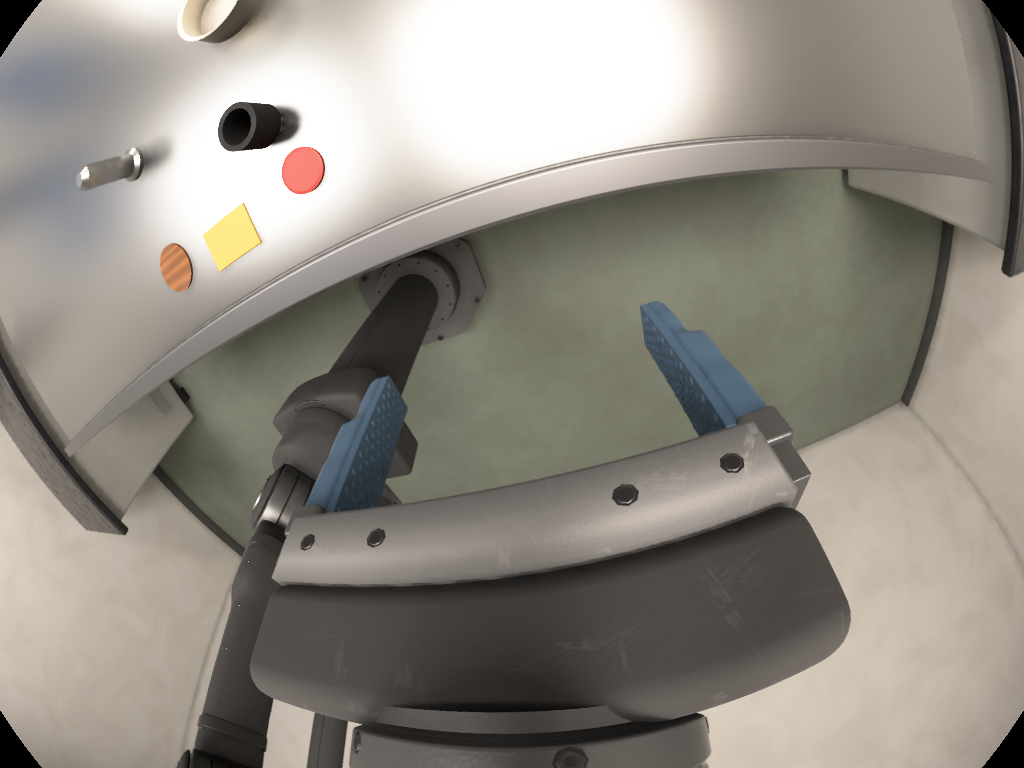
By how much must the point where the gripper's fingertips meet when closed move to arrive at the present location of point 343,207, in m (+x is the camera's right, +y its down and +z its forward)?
(-0.188, -0.185, 0.189)

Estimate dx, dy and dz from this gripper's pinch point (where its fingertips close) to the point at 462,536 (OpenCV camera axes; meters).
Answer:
(-0.010, 0.039, -0.091)

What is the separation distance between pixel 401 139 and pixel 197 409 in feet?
7.466

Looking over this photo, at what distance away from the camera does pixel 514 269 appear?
1.281 metres

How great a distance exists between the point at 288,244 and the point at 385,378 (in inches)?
13.35

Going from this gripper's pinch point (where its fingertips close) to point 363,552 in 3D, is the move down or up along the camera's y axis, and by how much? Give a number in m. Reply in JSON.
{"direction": "down", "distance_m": 0.045}

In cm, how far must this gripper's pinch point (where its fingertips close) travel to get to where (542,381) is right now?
141.7

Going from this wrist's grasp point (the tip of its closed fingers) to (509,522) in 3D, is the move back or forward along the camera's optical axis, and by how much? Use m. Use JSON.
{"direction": "back", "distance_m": 0.091}

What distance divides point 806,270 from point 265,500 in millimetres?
1988

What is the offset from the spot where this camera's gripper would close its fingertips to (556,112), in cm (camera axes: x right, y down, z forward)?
(4.3, -26.1, 14.0)

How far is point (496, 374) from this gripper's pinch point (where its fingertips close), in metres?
1.389

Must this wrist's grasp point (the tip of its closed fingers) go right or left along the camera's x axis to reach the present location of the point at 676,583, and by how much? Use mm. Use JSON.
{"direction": "right", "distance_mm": 22}

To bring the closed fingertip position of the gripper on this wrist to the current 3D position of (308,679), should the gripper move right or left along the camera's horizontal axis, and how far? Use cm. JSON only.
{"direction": "left", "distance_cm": 3.7}

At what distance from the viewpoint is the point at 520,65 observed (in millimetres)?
264

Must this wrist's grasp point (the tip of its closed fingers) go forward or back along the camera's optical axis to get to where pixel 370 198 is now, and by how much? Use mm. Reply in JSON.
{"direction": "forward", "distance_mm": 186}

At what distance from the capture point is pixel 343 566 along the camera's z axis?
0.064 meters

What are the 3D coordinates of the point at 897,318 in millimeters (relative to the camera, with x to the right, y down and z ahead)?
(2388, -406, 1331)

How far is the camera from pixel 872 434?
1693mm

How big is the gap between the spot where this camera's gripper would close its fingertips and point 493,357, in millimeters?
1345

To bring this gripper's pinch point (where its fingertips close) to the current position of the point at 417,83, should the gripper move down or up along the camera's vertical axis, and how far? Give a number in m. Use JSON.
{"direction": "up", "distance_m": 0.291}
